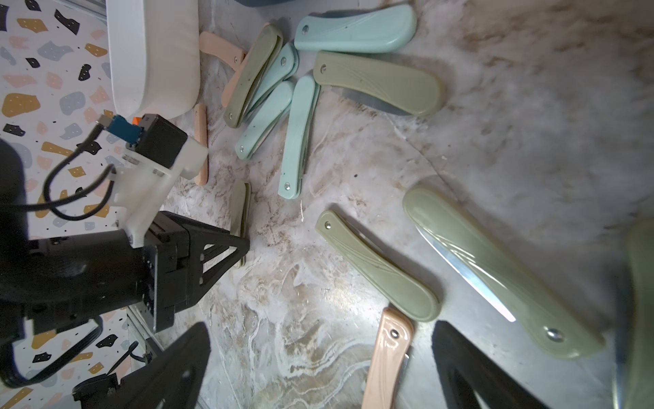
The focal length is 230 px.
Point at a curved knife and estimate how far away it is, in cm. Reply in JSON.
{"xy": [473, 252], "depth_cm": 11.8}
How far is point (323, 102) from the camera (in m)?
0.184
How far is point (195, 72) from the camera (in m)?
0.294
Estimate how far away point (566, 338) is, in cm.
10.0
